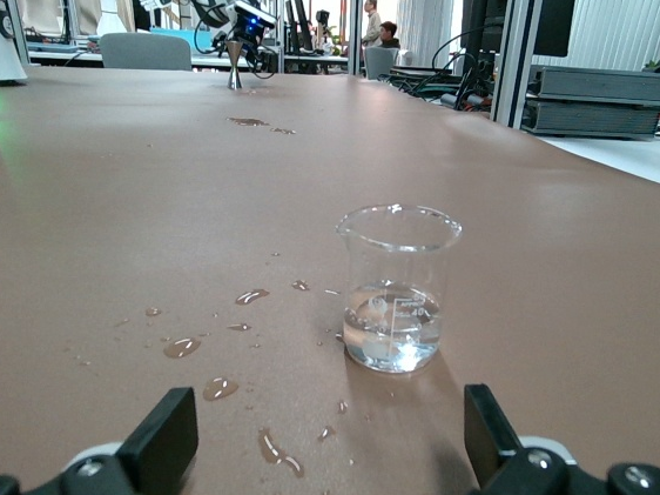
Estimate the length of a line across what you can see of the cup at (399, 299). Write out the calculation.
Real span ≈ 7.4 cm
Edge pixels: (399, 205), (399, 372)
Span in the image = 372 − 205 = 167 px
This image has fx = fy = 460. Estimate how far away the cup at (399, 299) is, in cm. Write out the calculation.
Distance from the camera = focal length × real span / span in the image = 460 × 7.4 / 167 = 20.4 cm
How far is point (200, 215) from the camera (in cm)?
35.1
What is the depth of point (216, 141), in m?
0.598
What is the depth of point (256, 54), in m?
1.189
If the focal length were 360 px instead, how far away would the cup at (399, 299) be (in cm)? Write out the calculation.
Distance from the camera = focal length × real span / span in the image = 360 × 7.4 / 167 = 16.0 cm
